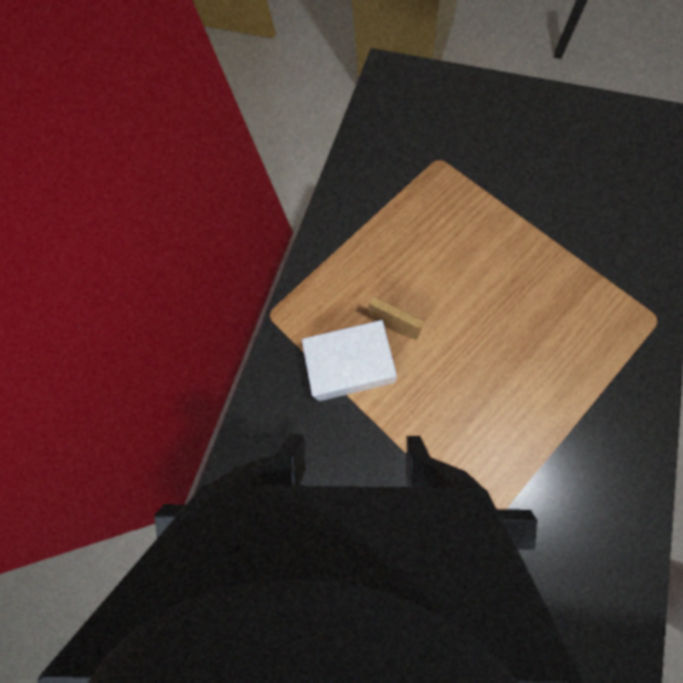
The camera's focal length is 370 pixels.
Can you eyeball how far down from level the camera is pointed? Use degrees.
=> 72°
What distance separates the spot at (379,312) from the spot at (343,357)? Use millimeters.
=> 73 millimeters
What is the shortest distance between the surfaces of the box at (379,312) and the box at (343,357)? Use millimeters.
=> 10 millimeters
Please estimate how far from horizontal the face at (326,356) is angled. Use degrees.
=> 0°
